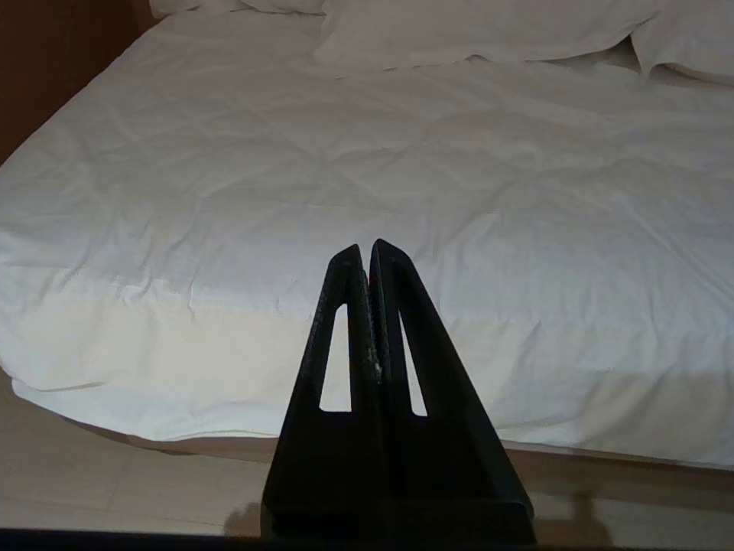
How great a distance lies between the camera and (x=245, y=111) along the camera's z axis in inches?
32.74

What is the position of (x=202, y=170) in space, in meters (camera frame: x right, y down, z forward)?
(-0.235, -0.149, 0.692)

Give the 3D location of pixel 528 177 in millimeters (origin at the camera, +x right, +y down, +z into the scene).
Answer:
(219, -135, 717)

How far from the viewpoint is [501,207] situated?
2.161 feet

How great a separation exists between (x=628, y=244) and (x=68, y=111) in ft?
2.811

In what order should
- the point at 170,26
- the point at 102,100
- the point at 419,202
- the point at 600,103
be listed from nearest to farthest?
the point at 419,202, the point at 102,100, the point at 600,103, the point at 170,26

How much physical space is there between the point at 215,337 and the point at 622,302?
462 millimetres

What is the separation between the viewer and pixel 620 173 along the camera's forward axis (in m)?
0.734

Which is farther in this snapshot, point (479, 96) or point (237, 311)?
point (479, 96)

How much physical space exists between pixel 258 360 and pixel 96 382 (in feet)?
0.827

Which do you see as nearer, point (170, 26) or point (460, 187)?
point (460, 187)

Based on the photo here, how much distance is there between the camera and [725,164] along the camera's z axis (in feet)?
2.501

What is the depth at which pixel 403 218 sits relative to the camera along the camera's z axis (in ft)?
2.076

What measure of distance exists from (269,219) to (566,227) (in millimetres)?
365

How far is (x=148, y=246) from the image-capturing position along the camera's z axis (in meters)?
0.588

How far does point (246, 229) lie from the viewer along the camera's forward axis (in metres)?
0.610

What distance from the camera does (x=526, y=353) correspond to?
579mm

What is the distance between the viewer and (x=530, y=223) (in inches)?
24.96

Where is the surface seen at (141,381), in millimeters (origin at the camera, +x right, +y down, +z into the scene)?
(-308, 144, 650)

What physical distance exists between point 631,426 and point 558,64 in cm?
70.0

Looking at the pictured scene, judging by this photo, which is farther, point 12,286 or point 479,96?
point 479,96

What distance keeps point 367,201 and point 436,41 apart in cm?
51.1

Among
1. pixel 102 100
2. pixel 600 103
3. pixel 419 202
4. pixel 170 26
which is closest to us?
pixel 419 202
